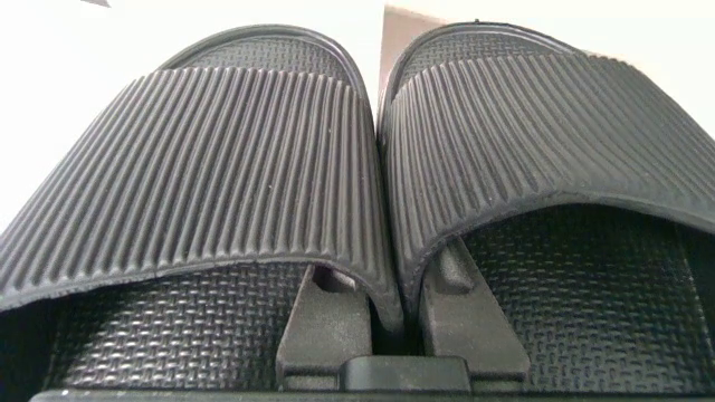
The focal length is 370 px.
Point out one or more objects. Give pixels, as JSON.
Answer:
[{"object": "black slippers", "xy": [257, 145]}]

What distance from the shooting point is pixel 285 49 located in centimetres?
14.0

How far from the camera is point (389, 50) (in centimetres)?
34.8

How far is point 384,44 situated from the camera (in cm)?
35.2
